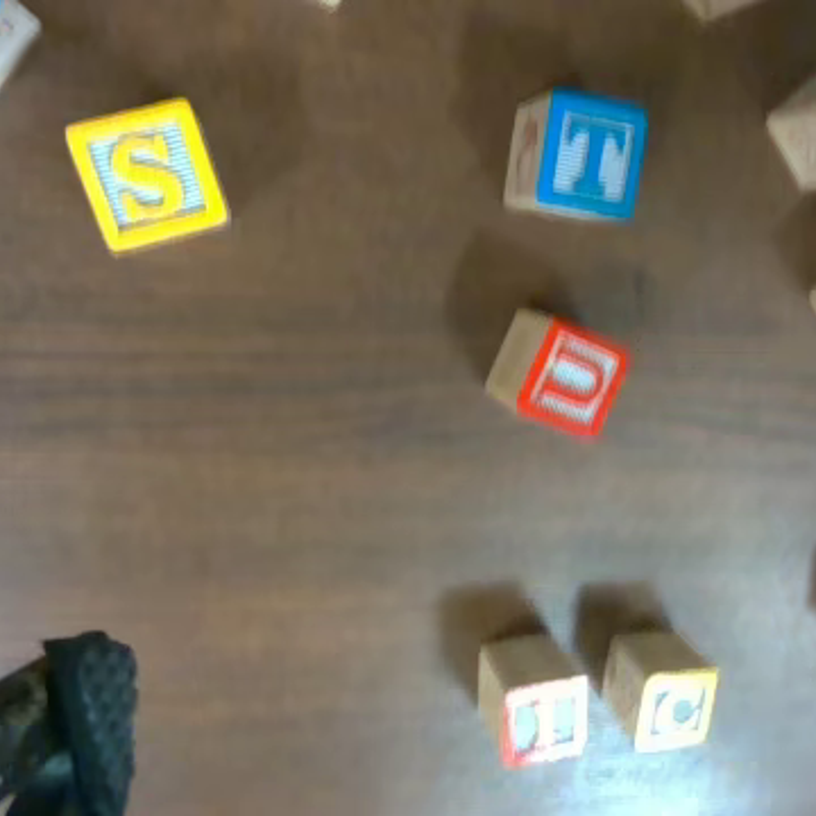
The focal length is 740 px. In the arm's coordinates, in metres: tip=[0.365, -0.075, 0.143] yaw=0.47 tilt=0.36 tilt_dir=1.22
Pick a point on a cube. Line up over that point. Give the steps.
Cube: at (579, 137)
Spot straight below the gripper: (354, 414)
Error right in the image ≈ 0.062 m
Error up in the image ≈ 0.084 m
Image right, in the arm's axes = (cos(yaw), sin(yaw)) = (cos(0.47), sin(0.47)) = (0.892, 0.453)
Image up, in the arm's axes = (-sin(yaw), cos(yaw)) = (-0.453, 0.892)
Move = error right * image right + error up * image up = 0.062 * (0.892, 0.453) + 0.084 * (-0.453, 0.892) = (0.017, 0.103) m
Target = tip + move = (0.365, -0.075) + (0.017, 0.103) = (0.382, 0.028) m
Distance to move = sqrt(0.017^2 + 0.103^2) = 0.104 m
Already lined up (within 0.02 m)? 0.104 >= 0.02, so no
